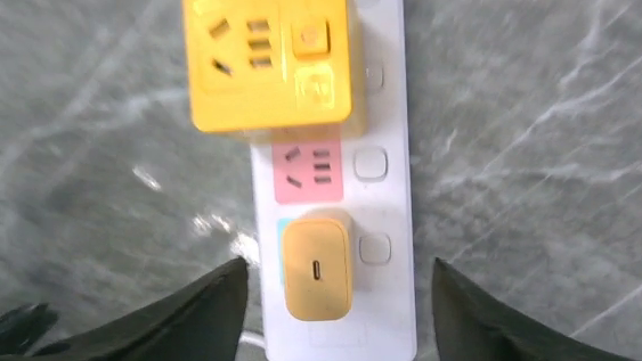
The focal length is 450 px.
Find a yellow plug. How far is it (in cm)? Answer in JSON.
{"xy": [317, 240], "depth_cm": 18.1}
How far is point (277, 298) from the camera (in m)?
0.226
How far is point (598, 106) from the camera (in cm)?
23.6
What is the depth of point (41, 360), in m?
0.070
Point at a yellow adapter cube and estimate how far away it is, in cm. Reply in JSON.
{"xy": [271, 22], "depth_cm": 15.6}
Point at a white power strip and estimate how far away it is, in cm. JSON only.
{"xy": [375, 335], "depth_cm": 22.4}
